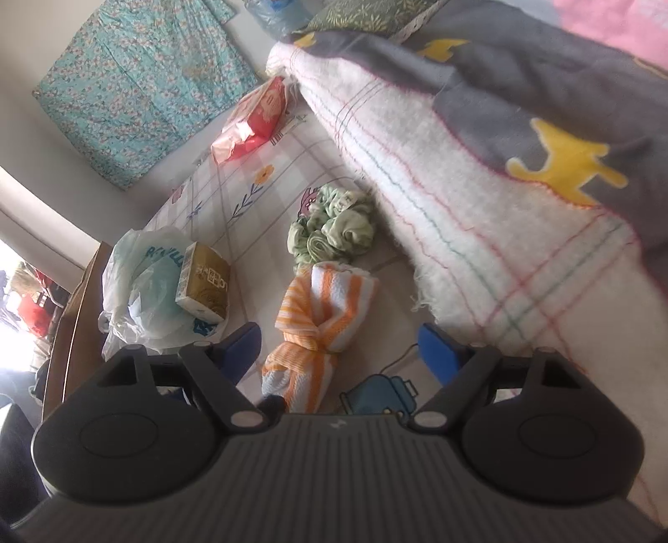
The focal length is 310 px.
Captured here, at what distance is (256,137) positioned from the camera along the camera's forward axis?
0.47 metres

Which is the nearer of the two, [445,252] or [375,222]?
[445,252]

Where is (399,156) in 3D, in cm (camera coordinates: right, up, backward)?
(4.1, 7.1, -20.3)

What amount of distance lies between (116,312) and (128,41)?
198.9 cm

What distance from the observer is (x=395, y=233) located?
202 millimetres

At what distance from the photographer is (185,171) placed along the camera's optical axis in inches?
76.76

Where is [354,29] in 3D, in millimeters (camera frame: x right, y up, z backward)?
(22, 327, -357)

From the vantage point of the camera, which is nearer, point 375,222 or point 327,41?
point 375,222

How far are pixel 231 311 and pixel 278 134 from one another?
0.986 feet

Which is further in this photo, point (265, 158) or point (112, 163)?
point (112, 163)

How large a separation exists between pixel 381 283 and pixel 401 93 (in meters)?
0.16

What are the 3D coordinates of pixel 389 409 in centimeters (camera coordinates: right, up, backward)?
(2.9, -8.6, -16.7)

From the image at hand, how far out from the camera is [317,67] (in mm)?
347

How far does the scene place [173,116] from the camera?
1670 millimetres

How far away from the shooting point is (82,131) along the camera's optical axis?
1441mm

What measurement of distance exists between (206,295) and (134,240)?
161 mm

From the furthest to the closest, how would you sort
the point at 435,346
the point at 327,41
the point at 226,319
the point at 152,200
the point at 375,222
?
1. the point at 152,200
2. the point at 327,41
3. the point at 226,319
4. the point at 375,222
5. the point at 435,346

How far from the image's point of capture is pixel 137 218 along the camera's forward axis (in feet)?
6.07

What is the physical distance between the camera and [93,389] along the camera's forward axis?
5.4cm

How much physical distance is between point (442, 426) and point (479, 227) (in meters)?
0.11

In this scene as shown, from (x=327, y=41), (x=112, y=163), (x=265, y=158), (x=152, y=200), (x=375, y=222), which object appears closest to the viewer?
(x=375, y=222)

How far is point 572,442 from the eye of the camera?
0.04 metres

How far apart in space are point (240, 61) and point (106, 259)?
168.5 centimetres
